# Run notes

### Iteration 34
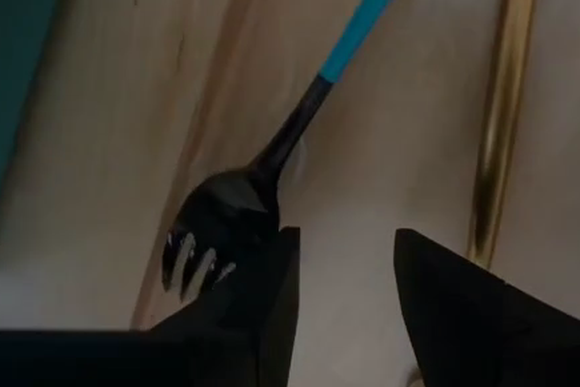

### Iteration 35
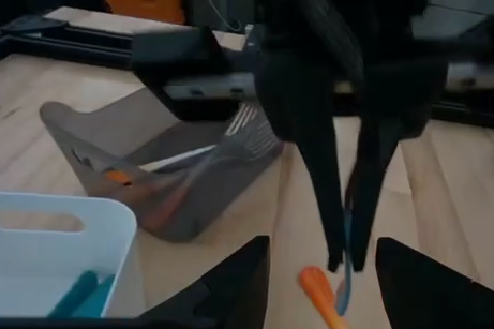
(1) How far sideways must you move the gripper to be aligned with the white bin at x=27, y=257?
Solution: left 0.191 metres
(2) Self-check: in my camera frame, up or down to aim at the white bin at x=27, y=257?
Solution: down
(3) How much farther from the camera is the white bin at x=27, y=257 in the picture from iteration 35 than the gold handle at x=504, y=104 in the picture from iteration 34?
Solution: 0.126 metres
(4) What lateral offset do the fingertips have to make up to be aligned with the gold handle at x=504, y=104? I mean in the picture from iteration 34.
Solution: right 0.036 metres
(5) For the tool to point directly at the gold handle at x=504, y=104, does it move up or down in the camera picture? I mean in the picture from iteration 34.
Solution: up
